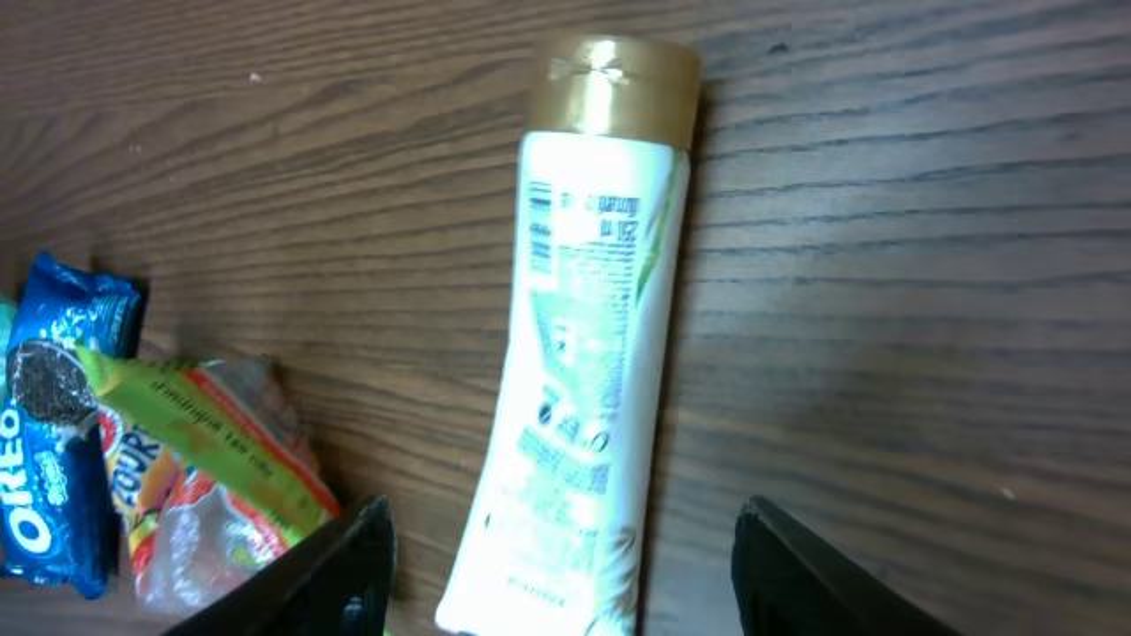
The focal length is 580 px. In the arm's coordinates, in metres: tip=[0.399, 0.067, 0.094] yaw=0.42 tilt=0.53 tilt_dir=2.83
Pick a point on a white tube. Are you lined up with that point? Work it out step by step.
White tube: pixel (548, 562)
Going straight down, the gripper lands at: (687, 398)
Offset right in the image: about -0.037 m
Offset up in the image: about -0.050 m
Image right, in the arm's axes = (cos(yaw), sin(yaw)) = (cos(0.42), sin(0.42)) = (0.913, 0.408)
Image up, in the arm's axes = (-sin(yaw), cos(yaw)) = (-0.408, 0.913)
Move = offset right * image right + offset up * image up = -0.037 * (0.913, 0.408) + (-0.050) * (-0.408, 0.913) = (-0.013, -0.061) m
New position = tip + move = (0.399, 0.067) + (-0.013, -0.061) = (0.386, 0.006) m
Length of the move = sqrt((-0.013)^2 + (-0.061)^2) = 0.062 m
Lined up (within 0.02 m)? 0.062 >= 0.02, so no
